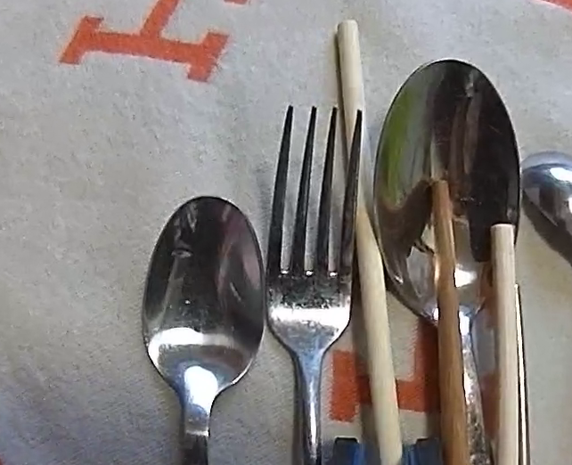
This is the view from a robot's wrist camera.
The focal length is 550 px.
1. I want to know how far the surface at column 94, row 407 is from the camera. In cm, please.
11.5 centimetres.
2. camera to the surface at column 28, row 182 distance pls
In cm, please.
12.8 centimetres.
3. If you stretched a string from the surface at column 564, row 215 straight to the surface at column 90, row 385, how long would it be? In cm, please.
12.6 centimetres.
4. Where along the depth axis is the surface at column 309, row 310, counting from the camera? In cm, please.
12.3 centimetres.
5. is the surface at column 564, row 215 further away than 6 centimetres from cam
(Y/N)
Y.
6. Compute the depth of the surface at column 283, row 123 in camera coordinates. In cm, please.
13.6 centimetres.
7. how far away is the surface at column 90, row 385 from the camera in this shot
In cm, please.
11.6 centimetres.
